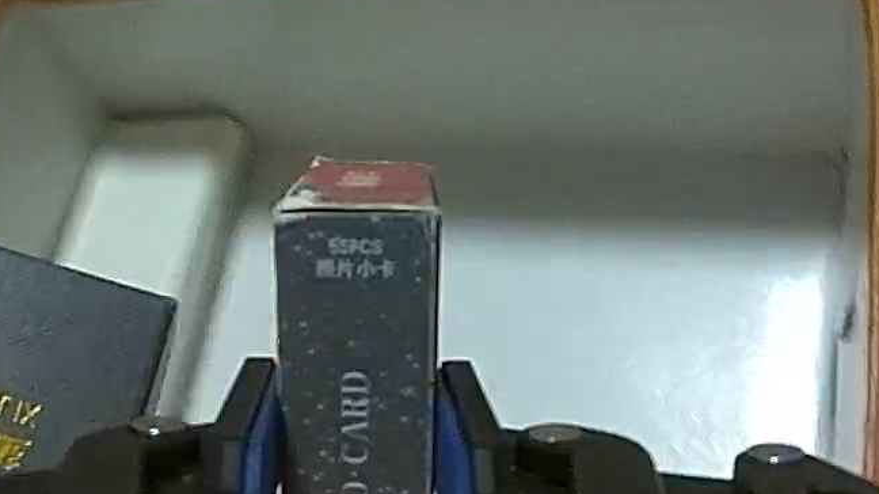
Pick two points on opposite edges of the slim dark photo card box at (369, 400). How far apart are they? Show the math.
Real size ≈ 1.8 cm
Opposite edges: (281, 400), (433, 400)
Size in pixels = 433 − 281 = 152 px
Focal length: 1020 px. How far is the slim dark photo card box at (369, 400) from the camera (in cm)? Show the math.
Depth = focal length × real size ÷ size in pixels = 1020 × 1.8 ÷ 152 = 12.1 cm
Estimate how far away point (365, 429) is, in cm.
12.0
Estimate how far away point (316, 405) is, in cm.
12.0
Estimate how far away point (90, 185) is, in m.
0.41
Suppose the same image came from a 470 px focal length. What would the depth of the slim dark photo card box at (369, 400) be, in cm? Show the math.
Depth = focal length × real size ÷ size in pixels = 470 × 1.8 ÷ 152 = 5.6 cm
